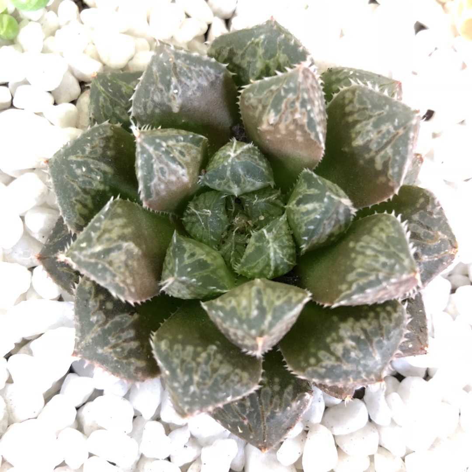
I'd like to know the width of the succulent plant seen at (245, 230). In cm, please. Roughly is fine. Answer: 7 centimeters.
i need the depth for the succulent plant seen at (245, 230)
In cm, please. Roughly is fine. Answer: 14 centimeters.
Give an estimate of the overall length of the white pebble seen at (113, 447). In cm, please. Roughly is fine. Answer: 1 centimeter.
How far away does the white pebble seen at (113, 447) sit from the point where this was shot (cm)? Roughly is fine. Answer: 14 centimeters.
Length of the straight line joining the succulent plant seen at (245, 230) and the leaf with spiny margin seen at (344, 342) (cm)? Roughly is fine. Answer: 3 centimeters.
